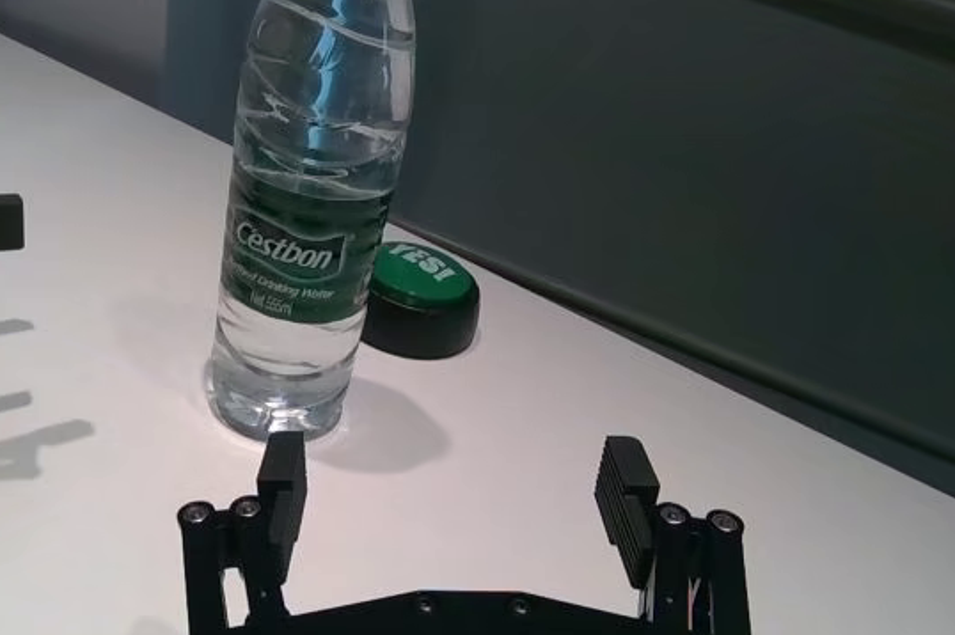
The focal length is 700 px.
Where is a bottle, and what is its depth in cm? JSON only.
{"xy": [313, 201], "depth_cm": 23.2}
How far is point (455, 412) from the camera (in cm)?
34.7
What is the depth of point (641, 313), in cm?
76.8
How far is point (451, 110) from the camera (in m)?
0.778
